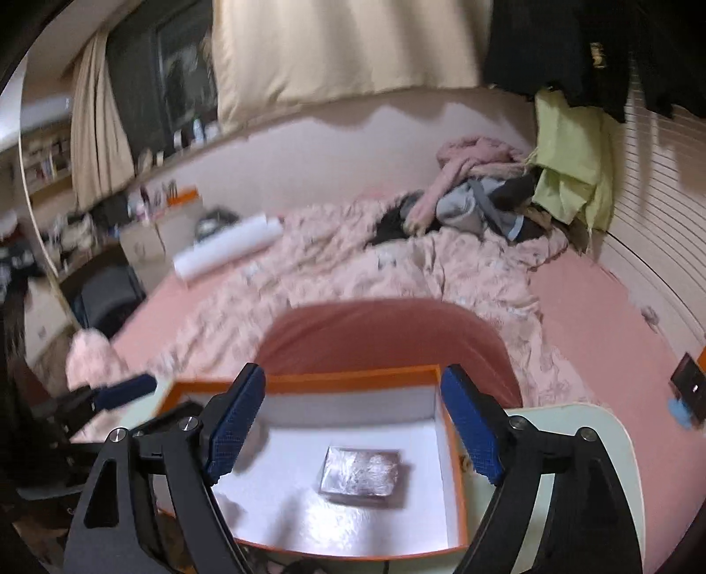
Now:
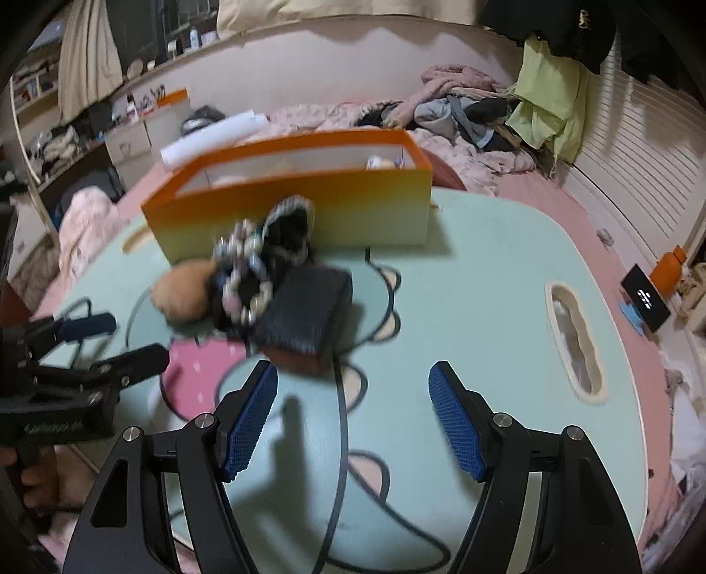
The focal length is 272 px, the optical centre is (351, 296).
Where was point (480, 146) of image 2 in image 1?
[511, 238]
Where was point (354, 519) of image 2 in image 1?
out of view
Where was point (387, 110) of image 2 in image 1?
[406, 205]
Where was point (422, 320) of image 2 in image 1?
out of view
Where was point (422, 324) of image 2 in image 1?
out of view
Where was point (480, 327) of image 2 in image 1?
out of view
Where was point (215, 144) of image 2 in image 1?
[228, 255]
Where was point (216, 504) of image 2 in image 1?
on the gripper
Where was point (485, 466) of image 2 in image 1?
on the gripper
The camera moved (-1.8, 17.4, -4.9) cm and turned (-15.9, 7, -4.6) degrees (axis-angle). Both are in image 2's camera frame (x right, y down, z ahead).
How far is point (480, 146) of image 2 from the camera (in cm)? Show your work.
Match in image 1: (511, 238)
Lens distortion: too large to triangulate
Depth ≈ 75.1 cm
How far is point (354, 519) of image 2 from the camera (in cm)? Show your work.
Match in image 1: out of view, so can't triangulate
Depth ≈ 8.7 cm
